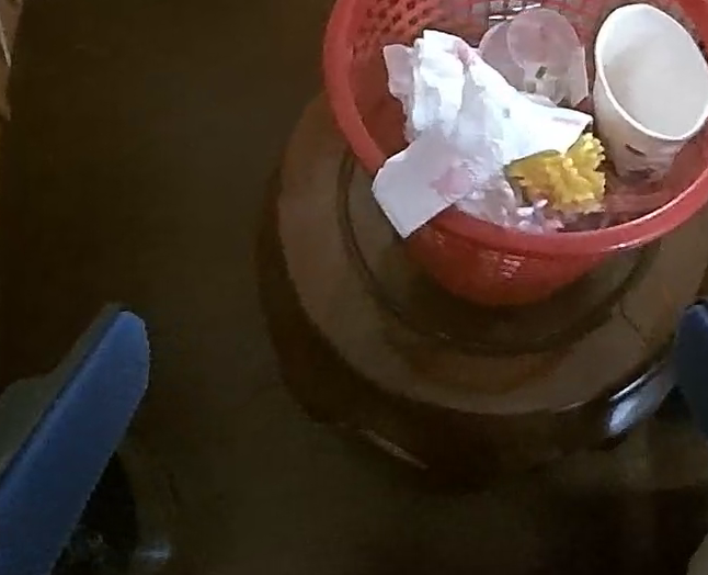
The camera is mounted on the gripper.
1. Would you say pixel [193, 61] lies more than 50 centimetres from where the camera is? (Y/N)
Y
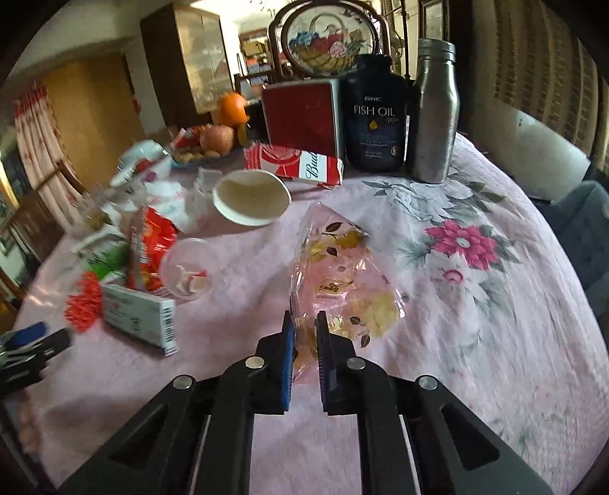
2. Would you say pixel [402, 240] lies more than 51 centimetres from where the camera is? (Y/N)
N
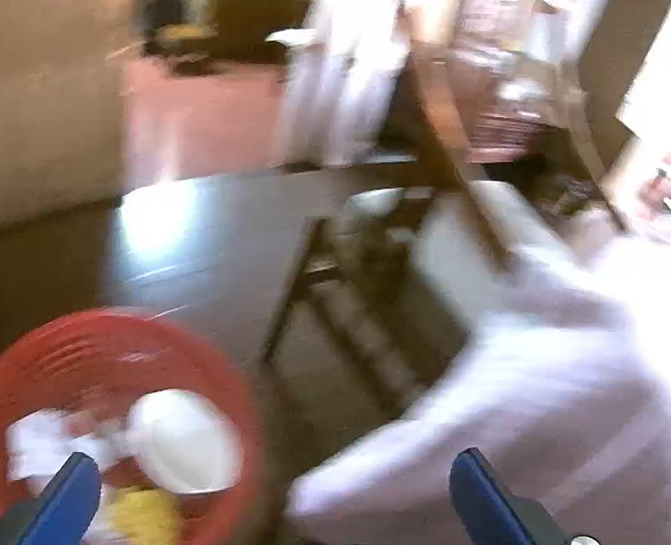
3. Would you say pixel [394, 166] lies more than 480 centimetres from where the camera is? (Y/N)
N
